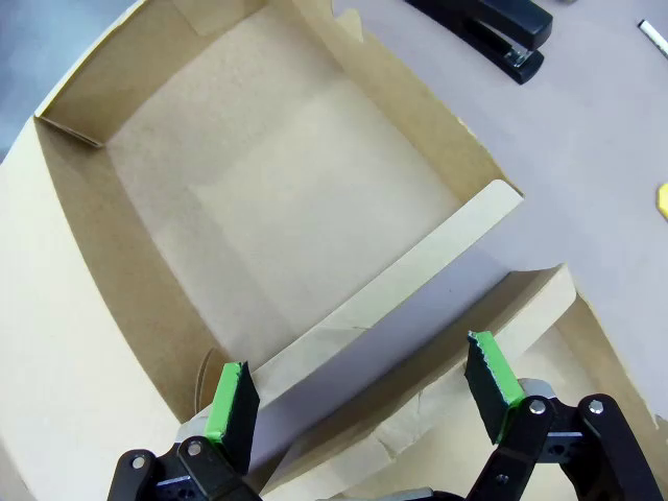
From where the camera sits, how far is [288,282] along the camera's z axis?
0.798 feet

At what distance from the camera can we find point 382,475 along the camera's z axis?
0.227 metres

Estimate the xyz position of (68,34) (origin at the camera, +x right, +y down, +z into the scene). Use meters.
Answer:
(-0.296, -0.246, 0.294)

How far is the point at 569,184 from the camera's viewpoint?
222 millimetres

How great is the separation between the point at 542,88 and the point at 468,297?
0.162 meters

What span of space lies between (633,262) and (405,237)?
0.566ft

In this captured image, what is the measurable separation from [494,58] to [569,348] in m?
0.207

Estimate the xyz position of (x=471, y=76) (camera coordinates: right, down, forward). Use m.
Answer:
(0.097, -0.126, 0.234)

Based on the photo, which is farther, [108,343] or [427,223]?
[427,223]

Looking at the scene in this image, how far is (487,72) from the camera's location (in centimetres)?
23.3

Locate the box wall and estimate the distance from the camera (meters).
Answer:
(418, 283), 0.146 meters

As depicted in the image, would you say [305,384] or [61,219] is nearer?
[61,219]

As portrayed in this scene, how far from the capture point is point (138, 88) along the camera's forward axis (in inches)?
9.80

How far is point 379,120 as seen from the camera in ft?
0.790

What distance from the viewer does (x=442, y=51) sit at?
0.781 feet

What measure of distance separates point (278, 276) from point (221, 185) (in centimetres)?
7.5

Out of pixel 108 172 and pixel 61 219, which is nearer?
pixel 61 219

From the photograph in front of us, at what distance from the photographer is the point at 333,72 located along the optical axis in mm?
247
